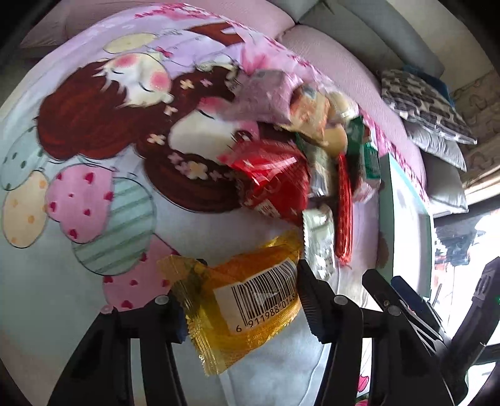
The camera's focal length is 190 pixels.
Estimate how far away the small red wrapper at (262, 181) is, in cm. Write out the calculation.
Real size: about 5.2 cm
Endpoints: (254, 209), (275, 141)
Apparent size = sqrt((275 - 254)^2 + (209 - 141)^2) = 71 px
Distance = focal length * real size / apparent size = 190 * 5.2 / 71 = 13.9 cm
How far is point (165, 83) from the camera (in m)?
0.143
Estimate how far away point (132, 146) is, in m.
0.122
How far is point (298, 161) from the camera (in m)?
0.128
